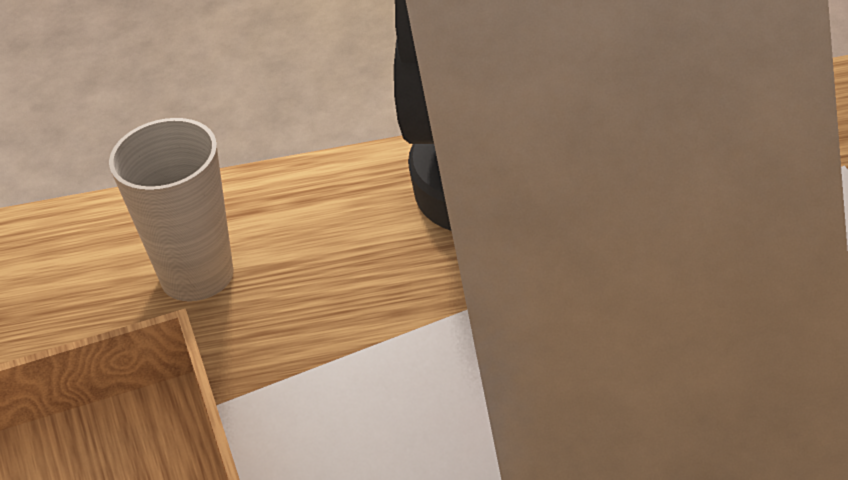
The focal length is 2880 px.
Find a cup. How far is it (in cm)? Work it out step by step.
Location: (177, 204)
Endpoints: (149, 123), (222, 289)
Size in the image = sqrt((222 - 149)^2 + (289 - 123)^2) = 181 px
Actual size: about 12.8 cm
Distance = focal length * actual size / size in the image = 2880 * 12.8 / 181 = 203.7 cm
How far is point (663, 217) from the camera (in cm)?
157.2
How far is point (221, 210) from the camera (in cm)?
197.8
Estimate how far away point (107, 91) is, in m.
3.751
